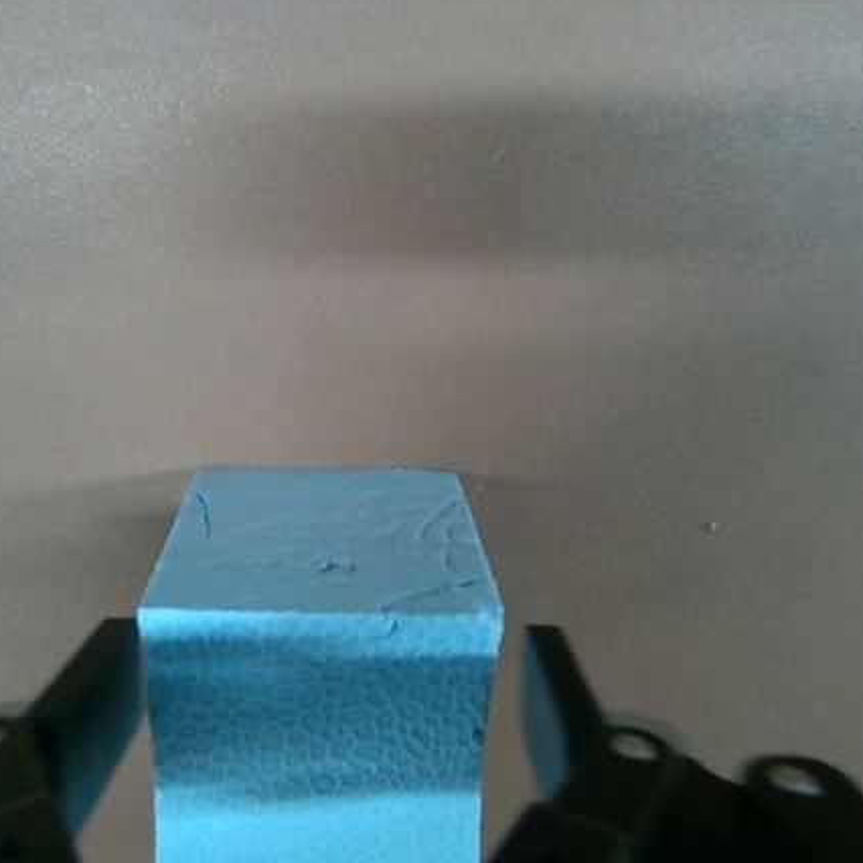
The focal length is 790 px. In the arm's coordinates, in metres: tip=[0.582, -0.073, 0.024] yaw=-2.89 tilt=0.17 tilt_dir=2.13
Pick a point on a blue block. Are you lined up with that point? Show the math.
Blue block: pixel (323, 671)
Where the gripper would land: (331, 682)
Gap right in the image ≈ 0.000 m
Gap up in the image ≈ 0.027 m
Image right, in the arm's axes = (cos(yaw), sin(yaw)) = (cos(-2.89), sin(-2.89)) = (-0.969, -0.249)
Image up, in the arm's axes = (-sin(yaw), cos(yaw)) = (0.249, -0.969)
Move = gap right × image right + gap up × image up = 0.000 × (-0.969, -0.249) + 0.027 × (0.249, -0.969) = (0.007, -0.026) m
New position = tip + move = (0.582, -0.073) + (0.007, -0.026) = (0.589, -0.099) m
Distance to move = √(0.007² + (-0.026)²) = 0.027 m
Lined up (within 0.02 m)? 0.027 ≥ 0.02, so no
